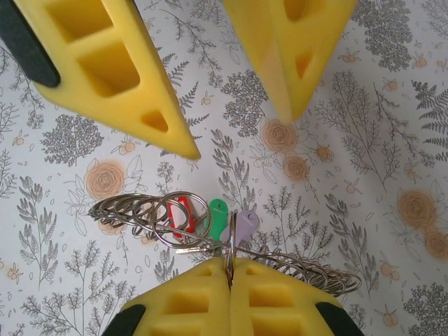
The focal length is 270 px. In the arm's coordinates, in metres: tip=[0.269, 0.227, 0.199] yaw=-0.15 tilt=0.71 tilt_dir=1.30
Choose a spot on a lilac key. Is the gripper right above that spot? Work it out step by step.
Lilac key: at (245, 224)
Spot straight below the gripper: (208, 253)
Gap right in the image ~ 0.037 m
Gap up in the image ~ 0.027 m
Image right, in the arm's axes = (cos(yaw), sin(yaw)) = (cos(-0.15), sin(-0.15)) = (0.989, -0.149)
Image up, in the arm's axes = (-sin(yaw), cos(yaw)) = (0.149, 0.989)
Move = gap right * image right + gap up * image up = 0.037 * (0.989, -0.149) + 0.027 * (0.149, 0.989) = (0.041, 0.021) m
New position = tip + move = (0.269, 0.227) + (0.041, 0.021) = (0.310, 0.248) m
Length of the move = sqrt(0.041**2 + 0.021**2) = 0.046 m
Lined up (within 0.02 m)? 0.046 >= 0.02, so no
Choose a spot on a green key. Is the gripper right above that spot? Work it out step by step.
Green key: at (218, 210)
Spot straight below the gripper: (208, 253)
Gap right in the image ~ 0.011 m
Gap up in the image ~ 0.041 m
Image right, in the arm's axes = (cos(yaw), sin(yaw)) = (cos(-0.15), sin(-0.15)) = (0.989, -0.149)
Image up, in the arm's axes = (-sin(yaw), cos(yaw)) = (0.149, 0.989)
Move = gap right * image right + gap up * image up = 0.011 * (0.989, -0.149) + 0.041 * (0.149, 0.989) = (0.017, 0.039) m
New position = tip + move = (0.269, 0.227) + (0.017, 0.039) = (0.286, 0.266) m
Length of the move = sqrt(0.017**2 + 0.039**2) = 0.043 m
Lined up (within 0.02 m)? 0.043 >= 0.02, so no
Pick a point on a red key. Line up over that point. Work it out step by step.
Red key: at (182, 213)
Spot straight below the gripper: (208, 253)
Gap right in the image ~ -0.025 m
Gap up in the image ~ 0.040 m
Image right, in the arm's axes = (cos(yaw), sin(yaw)) = (cos(-0.15), sin(-0.15)) = (0.989, -0.149)
Image up, in the arm's axes = (-sin(yaw), cos(yaw)) = (0.149, 0.989)
Move = gap right * image right + gap up * image up = -0.025 * (0.989, -0.149) + 0.040 * (0.149, 0.989) = (-0.019, 0.043) m
New position = tip + move = (0.269, 0.227) + (-0.019, 0.043) = (0.250, 0.270) m
Length of the move = sqrt((-0.019)**2 + 0.043**2) = 0.047 m
Lined up before the move (within 0.02 m)? 0.047 >= 0.02, so no
